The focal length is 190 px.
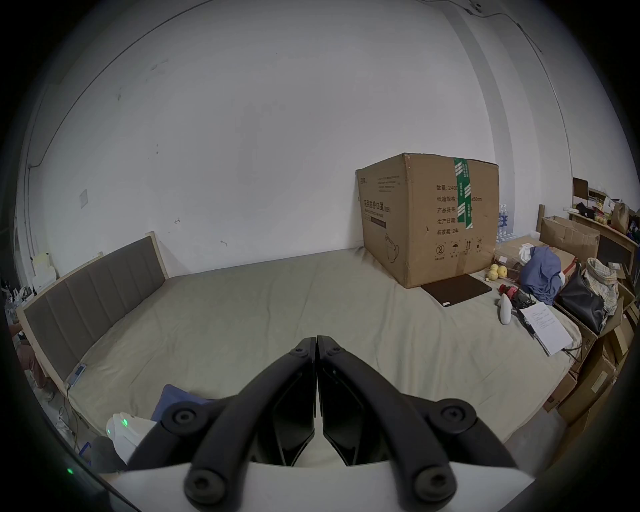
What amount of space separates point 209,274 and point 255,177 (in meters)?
0.69

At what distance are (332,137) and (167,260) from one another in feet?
4.82

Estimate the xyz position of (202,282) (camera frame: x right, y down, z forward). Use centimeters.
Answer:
(-71.3, 15.6, 100.2)

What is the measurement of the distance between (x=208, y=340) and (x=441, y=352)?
0.69 metres

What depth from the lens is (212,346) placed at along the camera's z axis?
49.3 centimetres

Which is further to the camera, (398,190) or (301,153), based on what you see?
(301,153)

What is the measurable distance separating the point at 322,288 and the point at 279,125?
3.212 feet

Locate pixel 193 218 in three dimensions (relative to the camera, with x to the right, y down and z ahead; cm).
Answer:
(-85.6, -25.5, 108.7)

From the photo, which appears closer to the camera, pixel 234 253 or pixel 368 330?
pixel 368 330

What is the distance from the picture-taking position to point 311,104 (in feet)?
3.04

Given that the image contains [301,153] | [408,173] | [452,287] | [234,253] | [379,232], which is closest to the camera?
[408,173]

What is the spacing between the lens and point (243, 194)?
108.2cm

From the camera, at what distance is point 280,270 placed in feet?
3.37

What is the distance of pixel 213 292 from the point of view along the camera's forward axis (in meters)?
0.86

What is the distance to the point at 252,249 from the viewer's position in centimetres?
120.5

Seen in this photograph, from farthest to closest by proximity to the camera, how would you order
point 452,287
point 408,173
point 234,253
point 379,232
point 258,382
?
point 234,253, point 379,232, point 452,287, point 408,173, point 258,382

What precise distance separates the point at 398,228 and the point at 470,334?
46.2 centimetres

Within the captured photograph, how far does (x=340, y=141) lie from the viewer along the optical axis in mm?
1030

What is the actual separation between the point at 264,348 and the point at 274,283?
0.42 metres

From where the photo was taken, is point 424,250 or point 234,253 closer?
point 424,250

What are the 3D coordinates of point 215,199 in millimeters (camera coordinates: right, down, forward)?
(-677, -368, 1069)

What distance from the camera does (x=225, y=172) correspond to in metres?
1.02

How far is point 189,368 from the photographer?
15.74 inches
